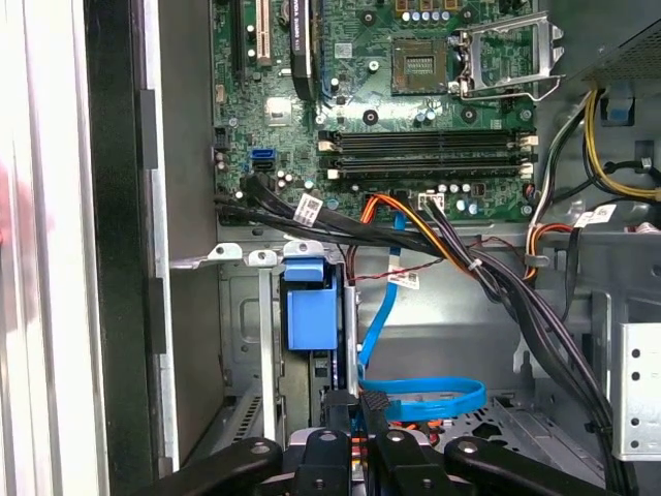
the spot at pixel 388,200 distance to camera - 279 millimetres
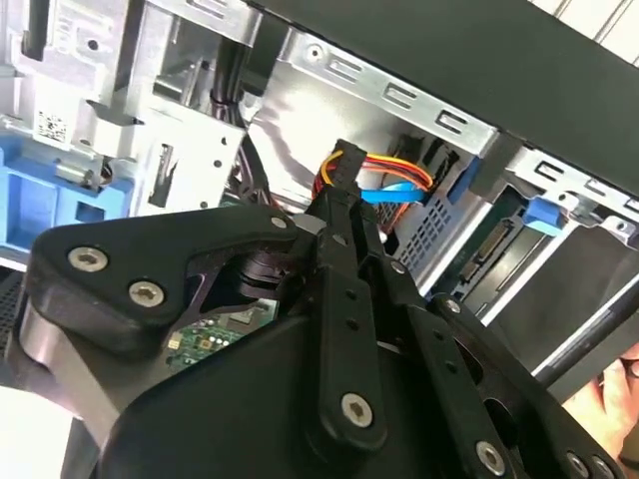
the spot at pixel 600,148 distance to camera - 147 millimetres
